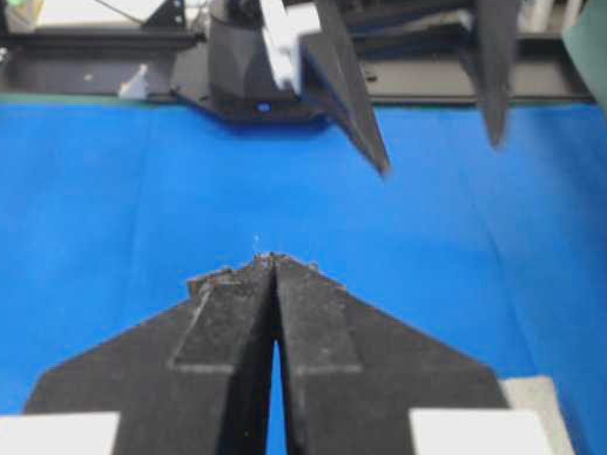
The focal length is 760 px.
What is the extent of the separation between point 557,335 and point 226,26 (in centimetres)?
41.9

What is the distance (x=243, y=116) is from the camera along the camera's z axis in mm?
746

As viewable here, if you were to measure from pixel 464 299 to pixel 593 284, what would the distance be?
0.346ft

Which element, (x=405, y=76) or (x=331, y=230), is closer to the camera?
(x=331, y=230)

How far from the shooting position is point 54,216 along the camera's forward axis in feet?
2.052

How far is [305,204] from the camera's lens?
0.656m

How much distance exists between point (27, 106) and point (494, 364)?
0.532m

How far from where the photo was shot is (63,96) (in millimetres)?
792

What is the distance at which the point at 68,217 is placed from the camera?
24.60 inches

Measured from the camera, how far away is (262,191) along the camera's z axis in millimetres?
668

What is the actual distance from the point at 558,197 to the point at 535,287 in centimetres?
13.4

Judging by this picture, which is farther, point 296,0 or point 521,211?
point 521,211

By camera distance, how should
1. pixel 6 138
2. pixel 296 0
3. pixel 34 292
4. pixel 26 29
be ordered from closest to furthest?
pixel 296 0
pixel 34 292
pixel 6 138
pixel 26 29

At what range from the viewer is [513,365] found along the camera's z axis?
0.514 meters

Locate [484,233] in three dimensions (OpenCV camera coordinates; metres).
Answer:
(0.149, 0.005, 0.633)

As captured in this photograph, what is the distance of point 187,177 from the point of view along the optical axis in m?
0.681

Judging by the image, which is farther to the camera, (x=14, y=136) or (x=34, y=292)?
(x=14, y=136)

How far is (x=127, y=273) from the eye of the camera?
0.572 m

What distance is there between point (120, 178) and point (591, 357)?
0.411 meters

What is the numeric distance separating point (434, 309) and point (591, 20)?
478 millimetres

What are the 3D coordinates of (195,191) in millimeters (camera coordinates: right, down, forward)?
(-94, -31, 663)

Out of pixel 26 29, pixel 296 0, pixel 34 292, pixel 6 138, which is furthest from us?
pixel 26 29

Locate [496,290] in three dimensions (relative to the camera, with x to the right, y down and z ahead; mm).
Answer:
(145, 47, 577)
